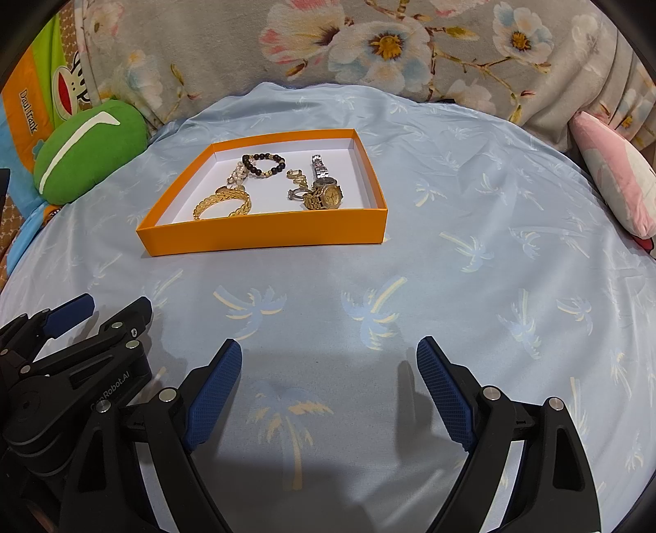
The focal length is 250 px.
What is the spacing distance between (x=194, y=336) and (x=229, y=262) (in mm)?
65

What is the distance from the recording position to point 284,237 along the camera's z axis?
0.600ft

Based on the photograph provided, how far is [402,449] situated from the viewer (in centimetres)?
9.5

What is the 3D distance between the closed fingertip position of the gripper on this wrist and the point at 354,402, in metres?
0.032

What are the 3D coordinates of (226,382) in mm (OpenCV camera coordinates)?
(-42, 44, 92)

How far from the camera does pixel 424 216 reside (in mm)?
215

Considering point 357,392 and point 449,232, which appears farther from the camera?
point 449,232

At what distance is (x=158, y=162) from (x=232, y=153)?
17.2 centimetres

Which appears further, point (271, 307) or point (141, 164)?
point (141, 164)

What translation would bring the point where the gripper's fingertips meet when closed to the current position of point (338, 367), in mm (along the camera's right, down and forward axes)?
(3, 12, -2)

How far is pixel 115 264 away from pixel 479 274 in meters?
0.328

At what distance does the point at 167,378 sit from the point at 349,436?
108 millimetres

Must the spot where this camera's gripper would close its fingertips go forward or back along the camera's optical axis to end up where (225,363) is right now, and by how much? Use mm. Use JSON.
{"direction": "back", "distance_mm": 37}

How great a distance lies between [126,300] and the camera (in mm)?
158

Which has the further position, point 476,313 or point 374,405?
point 476,313

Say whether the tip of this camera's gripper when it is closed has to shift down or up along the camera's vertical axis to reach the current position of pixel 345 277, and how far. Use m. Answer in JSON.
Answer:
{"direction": "up", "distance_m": 0.035}

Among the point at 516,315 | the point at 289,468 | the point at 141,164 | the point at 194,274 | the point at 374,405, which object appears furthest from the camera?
the point at 141,164

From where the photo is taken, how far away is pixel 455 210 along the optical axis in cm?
22.0

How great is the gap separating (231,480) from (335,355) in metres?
0.087

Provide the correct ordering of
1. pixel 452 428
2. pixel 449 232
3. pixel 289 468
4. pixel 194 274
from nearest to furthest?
pixel 452 428 → pixel 289 468 → pixel 194 274 → pixel 449 232

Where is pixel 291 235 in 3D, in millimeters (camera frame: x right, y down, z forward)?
(-28, -30, 182)

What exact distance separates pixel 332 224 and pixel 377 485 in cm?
16.1

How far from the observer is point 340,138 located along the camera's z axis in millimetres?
311

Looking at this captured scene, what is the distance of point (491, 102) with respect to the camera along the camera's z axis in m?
0.393

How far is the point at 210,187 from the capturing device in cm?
26.8

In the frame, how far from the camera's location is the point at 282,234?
181mm

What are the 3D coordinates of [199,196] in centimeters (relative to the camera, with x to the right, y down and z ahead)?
(-15.0, -9.2, 25.5)
